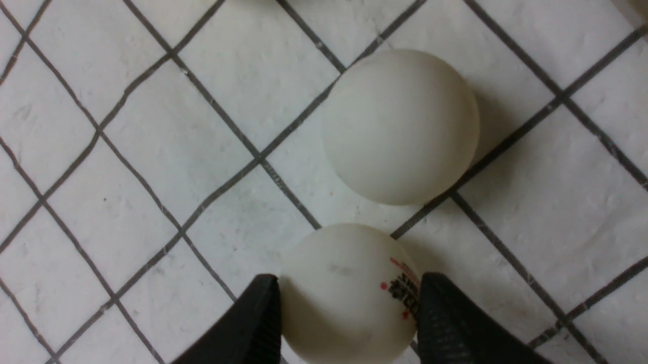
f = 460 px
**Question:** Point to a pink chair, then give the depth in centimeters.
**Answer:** no pink chair in this image

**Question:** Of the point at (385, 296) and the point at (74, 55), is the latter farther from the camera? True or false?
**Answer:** true

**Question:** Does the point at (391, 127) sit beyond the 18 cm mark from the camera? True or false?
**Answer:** false

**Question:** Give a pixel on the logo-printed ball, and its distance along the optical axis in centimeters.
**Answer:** (349, 304), 11 cm

